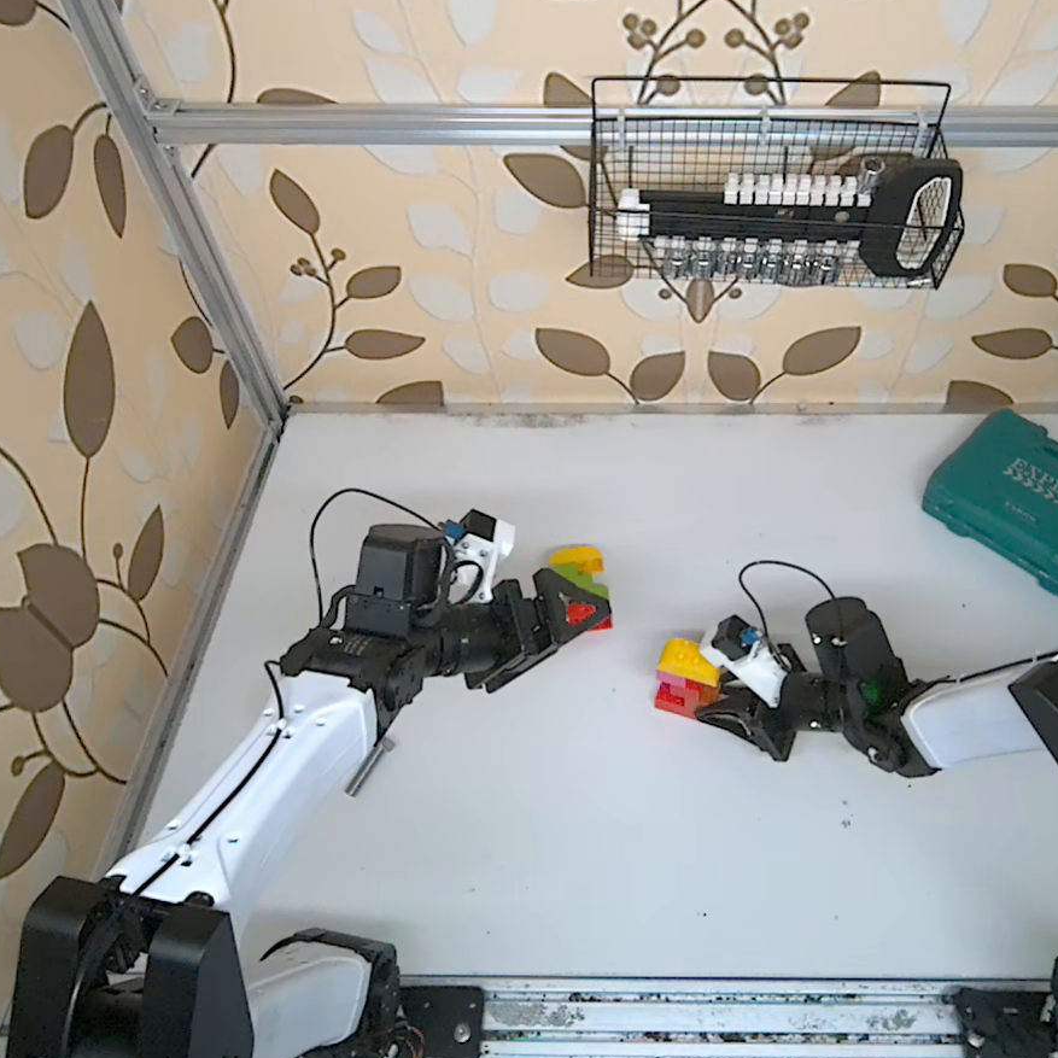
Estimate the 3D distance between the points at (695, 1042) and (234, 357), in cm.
96.6
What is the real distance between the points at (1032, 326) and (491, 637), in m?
0.826
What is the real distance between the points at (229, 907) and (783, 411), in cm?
95.2
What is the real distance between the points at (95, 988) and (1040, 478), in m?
1.031
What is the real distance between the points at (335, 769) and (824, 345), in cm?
84.9
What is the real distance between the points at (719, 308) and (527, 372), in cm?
27.6
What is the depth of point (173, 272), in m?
1.048
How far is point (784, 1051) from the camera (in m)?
0.750
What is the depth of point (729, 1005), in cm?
77.7
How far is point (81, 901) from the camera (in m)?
0.421
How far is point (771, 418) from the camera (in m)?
1.233
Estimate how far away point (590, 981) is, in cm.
79.0
